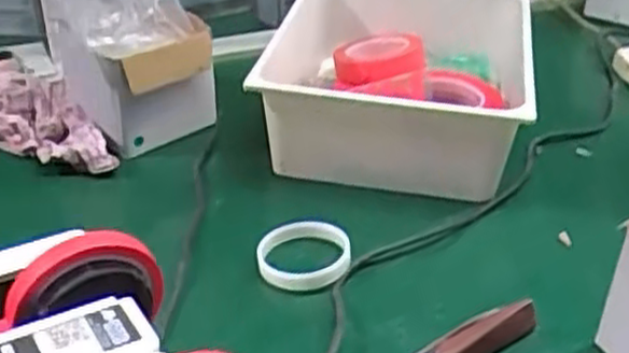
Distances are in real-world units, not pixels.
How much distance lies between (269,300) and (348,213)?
0.419 ft

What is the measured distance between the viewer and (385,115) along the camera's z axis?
84.8 cm

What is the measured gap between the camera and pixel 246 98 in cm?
88.4

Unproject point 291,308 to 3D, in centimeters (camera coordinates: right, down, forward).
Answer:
(-2.0, 11.4, 73.6)

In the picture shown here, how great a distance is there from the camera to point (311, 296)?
0.74 m

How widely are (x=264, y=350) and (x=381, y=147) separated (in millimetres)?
258

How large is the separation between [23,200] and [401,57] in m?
0.52

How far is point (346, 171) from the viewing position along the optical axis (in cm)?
86.3

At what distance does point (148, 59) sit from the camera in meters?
0.97

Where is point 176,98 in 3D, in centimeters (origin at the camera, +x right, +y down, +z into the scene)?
(-15.9, -9.0, 97.4)

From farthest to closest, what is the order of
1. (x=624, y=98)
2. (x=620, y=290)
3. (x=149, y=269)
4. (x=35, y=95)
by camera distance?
1. (x=624, y=98)
2. (x=35, y=95)
3. (x=620, y=290)
4. (x=149, y=269)

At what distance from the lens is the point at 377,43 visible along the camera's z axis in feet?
3.63

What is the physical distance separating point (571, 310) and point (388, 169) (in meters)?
0.23

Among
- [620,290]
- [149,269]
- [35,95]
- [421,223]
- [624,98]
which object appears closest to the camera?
[149,269]

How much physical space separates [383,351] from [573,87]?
779mm

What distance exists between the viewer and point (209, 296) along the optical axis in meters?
0.72

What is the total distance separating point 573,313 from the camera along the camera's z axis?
0.74 metres

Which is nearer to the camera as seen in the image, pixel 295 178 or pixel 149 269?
pixel 149 269

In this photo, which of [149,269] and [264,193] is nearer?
[149,269]

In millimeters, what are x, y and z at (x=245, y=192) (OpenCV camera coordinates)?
(-71, 16, 869)

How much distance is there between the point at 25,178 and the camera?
972 mm

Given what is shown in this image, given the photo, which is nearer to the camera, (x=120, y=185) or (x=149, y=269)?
(x=149, y=269)

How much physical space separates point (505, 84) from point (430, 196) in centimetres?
26.5
